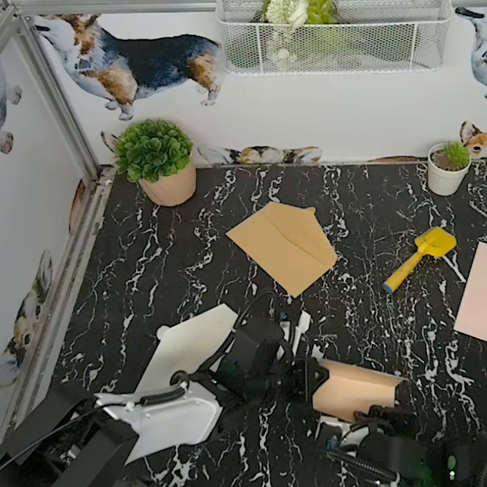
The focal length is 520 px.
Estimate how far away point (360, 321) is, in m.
0.982
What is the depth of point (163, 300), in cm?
101.6
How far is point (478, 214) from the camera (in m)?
1.156
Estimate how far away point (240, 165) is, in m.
1.266
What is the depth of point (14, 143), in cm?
94.2
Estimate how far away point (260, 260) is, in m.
1.065
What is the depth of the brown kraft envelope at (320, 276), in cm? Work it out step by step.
Actual size ≈ 10.7 cm
Edge pixels: (303, 295), (338, 256)
Apparent size = √((338 - 303)² + (295 - 256)²) = 52 px
Distance from the camera = focal length × actual size / apparent size = 520 × 10.7 / 52 = 107.0 cm
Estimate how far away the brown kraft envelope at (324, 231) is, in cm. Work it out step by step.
Actual size ≈ 12.3 cm
Edge pixels: (311, 206), (338, 256)
Apparent size = √((338 - 311)² + (256 - 206)²) = 57 px
Distance from the camera = focal length × actual size / apparent size = 520 × 12.3 / 57 = 112.2 cm
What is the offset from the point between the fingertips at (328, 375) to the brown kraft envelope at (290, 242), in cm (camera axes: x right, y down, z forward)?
-7.7, -21.2, 21.4
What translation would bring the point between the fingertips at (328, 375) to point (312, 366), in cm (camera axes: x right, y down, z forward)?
-2.7, -4.2, -9.0
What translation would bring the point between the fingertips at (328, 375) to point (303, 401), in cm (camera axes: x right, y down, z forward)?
-4.0, 0.6, -10.3
